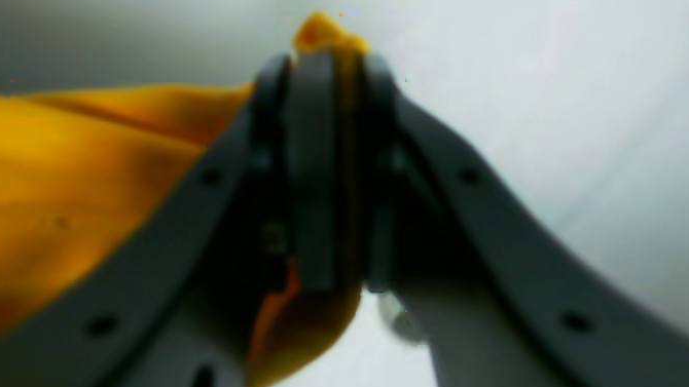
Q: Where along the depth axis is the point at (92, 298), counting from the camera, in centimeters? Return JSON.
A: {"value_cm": 7}
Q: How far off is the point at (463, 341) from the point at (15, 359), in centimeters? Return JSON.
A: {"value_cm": 5}
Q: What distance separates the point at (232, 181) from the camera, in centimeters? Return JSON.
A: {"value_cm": 9}
